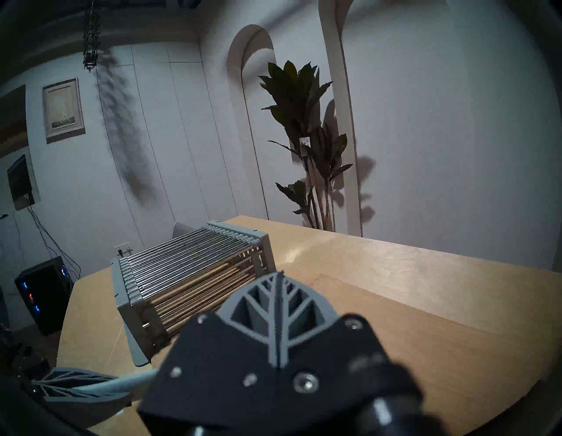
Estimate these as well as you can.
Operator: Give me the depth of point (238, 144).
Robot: Roughly 2.370 m
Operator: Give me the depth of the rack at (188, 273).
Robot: Roughly 0.285 m
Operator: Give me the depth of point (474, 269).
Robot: Roughly 0.278 m
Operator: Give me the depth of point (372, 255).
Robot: Roughly 0.391 m
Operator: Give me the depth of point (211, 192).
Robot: Roughly 2.603 m
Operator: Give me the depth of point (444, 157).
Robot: Roughly 1.135 m
